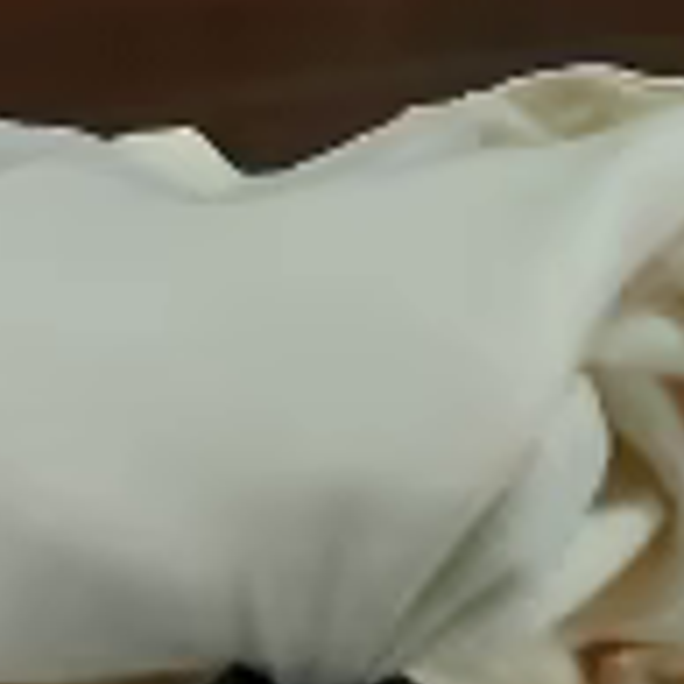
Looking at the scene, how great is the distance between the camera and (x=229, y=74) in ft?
2.114

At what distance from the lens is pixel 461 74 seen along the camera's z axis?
25.92 inches

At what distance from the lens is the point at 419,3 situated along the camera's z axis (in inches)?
26.41

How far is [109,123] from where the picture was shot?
0.630 metres

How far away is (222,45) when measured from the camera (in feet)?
2.132
